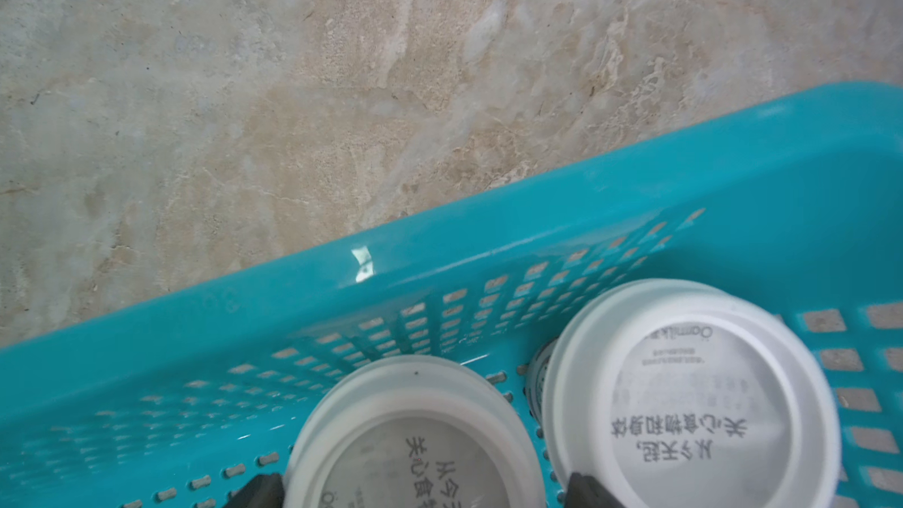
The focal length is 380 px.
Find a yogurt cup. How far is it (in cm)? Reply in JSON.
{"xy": [416, 505], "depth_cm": 8.4}
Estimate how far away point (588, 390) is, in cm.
9.4
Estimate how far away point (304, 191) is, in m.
0.179
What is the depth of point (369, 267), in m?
0.076
